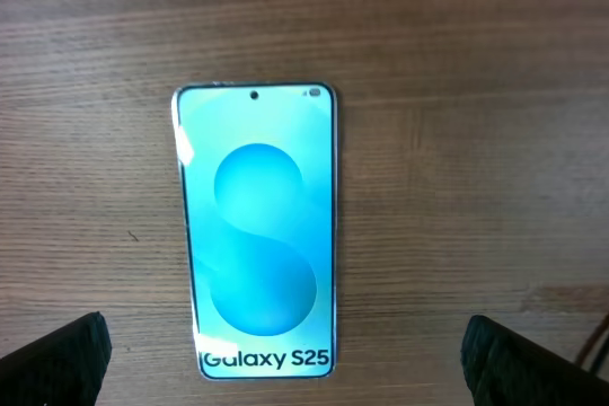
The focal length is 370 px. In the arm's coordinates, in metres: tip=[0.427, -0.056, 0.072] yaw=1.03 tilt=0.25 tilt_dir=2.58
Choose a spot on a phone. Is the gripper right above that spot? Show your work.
Phone: pixel (254, 129)
Going straight down, the gripper lands at: (289, 242)
Offset right in the picture: about -0.016 m
Offset up in the picture: about 0.051 m
Picture right, in the arm's axes = (cos(yaw), sin(yaw)) = (cos(1.03), sin(1.03)) = (0.515, 0.857)
Picture up, in the arm's axes = (-sin(yaw), cos(yaw)) = (-0.857, 0.515)
Move = offset right * picture right + offset up * picture up = -0.016 * (0.515, 0.857) + 0.051 * (-0.857, 0.515) = (-0.052, 0.013) m
Target = tip + move = (0.427, -0.056) + (-0.052, 0.013) = (0.375, -0.043) m
Length of the move = sqrt((-0.052)^2 + 0.013^2) = 0.054 m
Lined up (within 0.02 m)? 0.054 >= 0.02, so no
